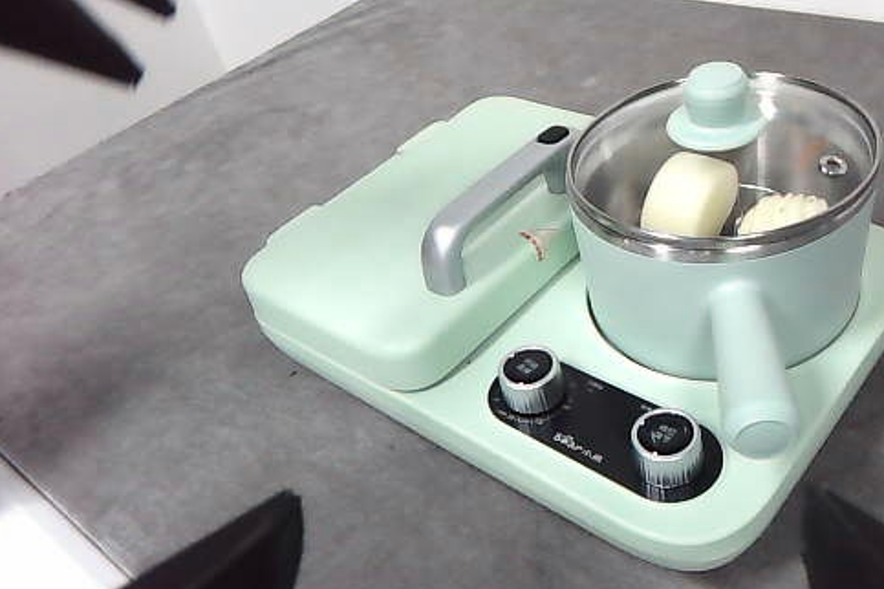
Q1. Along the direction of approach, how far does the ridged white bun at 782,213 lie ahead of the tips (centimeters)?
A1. Projected onto the approach axis, the distance from the fingertips to the ridged white bun at 782,213 comes to 29.7 centimeters.

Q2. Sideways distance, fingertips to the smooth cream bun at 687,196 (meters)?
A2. Lining my fingers up with the smooth cream bun at 687,196 takes a sideways move of 0.073 meters to the right.

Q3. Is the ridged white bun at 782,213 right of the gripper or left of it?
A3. The ridged white bun at 782,213 is positioned to the gripper's right.

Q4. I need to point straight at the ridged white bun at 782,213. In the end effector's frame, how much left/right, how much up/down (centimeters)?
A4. Aligning the claw with the ridged white bun at 782,213 in the gripper frame takes 11.5 centimeters to the right and 2.8 centimeters down.

